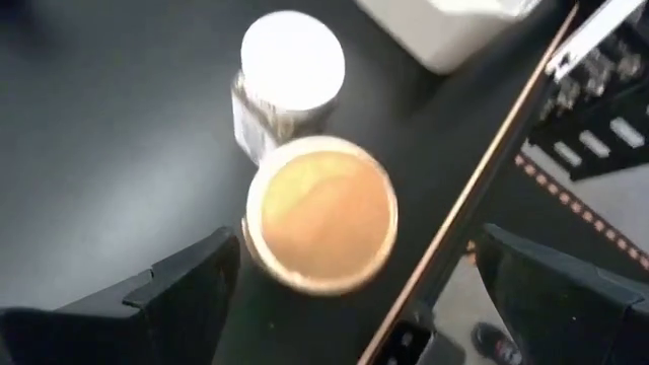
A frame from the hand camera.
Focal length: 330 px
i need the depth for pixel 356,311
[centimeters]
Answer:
Somewhere near 22.9cm.
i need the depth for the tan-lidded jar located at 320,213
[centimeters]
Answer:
Somewhere near 13.1cm.
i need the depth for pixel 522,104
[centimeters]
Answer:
Somewhere near 31.2cm.
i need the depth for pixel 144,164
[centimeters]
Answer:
Somewhere near 21.9cm.
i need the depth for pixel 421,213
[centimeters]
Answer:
Somewhere near 25.9cm.
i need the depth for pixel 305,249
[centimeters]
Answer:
Somewhere near 12.6cm.
